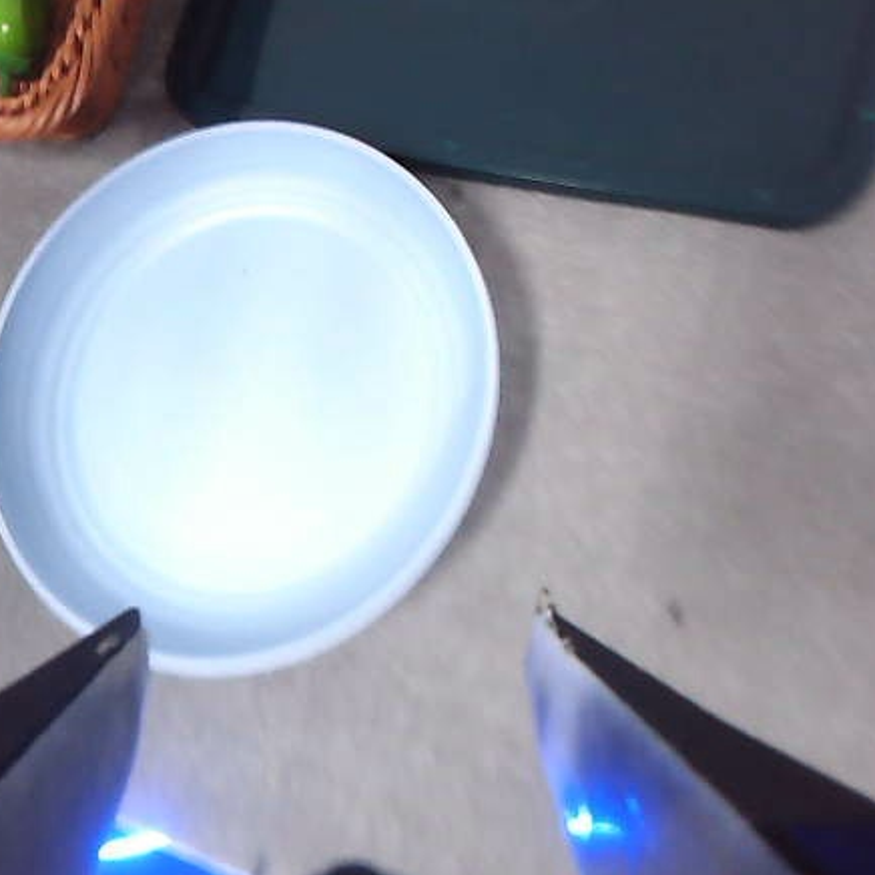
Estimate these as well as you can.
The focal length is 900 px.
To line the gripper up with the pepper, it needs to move 5.2 inches left.
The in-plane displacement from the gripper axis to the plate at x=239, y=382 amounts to 1.5 inches left and 1.0 inches down.
